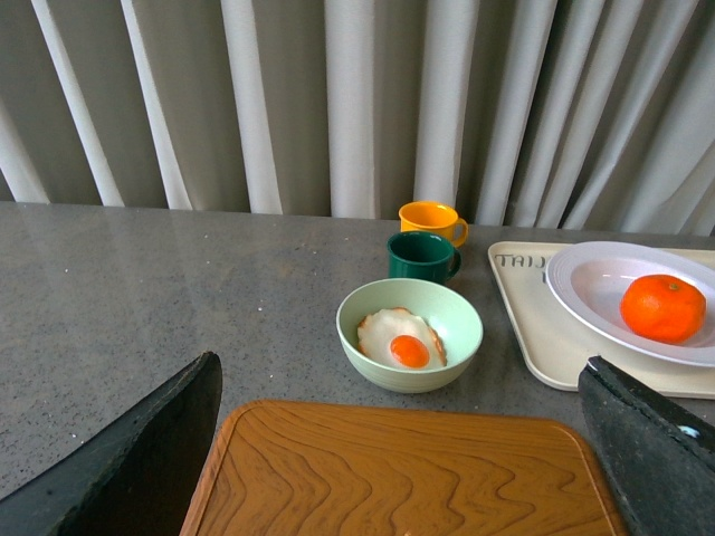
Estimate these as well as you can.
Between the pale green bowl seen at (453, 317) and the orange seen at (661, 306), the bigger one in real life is the pale green bowl.
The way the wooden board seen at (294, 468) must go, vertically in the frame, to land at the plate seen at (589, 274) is up.
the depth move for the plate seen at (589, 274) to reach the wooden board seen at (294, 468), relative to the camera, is closer
